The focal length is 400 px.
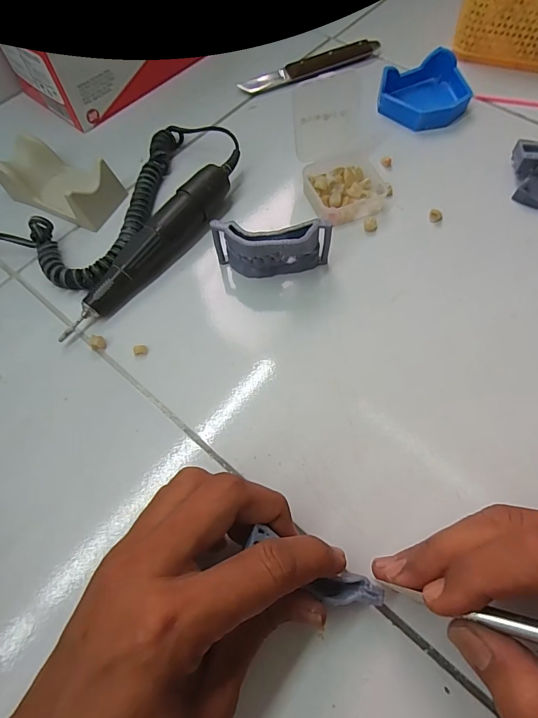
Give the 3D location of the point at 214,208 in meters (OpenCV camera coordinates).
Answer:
(-0.043, -0.117, 0.308)

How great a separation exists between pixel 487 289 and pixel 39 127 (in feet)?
1.385

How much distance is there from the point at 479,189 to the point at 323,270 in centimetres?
15.4

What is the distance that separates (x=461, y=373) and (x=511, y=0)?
34.3 cm

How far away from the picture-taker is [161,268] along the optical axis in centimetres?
29.5

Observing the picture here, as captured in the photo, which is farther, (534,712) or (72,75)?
(72,75)

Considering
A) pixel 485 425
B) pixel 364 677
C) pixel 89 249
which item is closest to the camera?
pixel 364 677

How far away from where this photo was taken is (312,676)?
7.65 inches

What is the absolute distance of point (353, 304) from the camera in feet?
0.933

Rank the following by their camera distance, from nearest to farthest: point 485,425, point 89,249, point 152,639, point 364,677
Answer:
point 152,639 → point 364,677 → point 485,425 → point 89,249

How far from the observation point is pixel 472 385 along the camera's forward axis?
257 mm

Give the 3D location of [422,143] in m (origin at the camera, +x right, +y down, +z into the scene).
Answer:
(0.136, -0.190, 0.349)

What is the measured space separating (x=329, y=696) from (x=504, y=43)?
0.529m

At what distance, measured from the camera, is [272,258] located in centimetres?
27.8

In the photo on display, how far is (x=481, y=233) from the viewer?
12.08 inches

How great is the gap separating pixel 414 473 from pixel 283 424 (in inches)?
3.28

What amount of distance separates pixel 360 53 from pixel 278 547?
453 mm

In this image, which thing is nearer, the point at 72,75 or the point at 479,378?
the point at 479,378

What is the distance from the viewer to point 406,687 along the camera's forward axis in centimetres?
19.3

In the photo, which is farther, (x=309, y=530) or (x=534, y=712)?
(x=309, y=530)

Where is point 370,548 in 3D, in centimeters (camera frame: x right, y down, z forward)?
(5.6, 10.5, 21.8)

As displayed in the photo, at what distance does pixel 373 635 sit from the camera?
201 millimetres

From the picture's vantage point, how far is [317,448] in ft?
0.794
